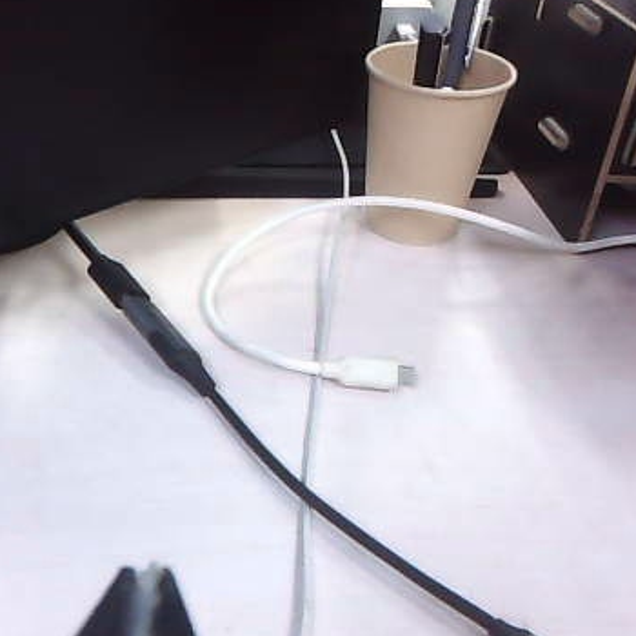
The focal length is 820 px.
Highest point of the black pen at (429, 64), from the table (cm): 12.0
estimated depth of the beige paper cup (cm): 41.7
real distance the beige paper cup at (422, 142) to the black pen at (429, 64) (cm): 4.2
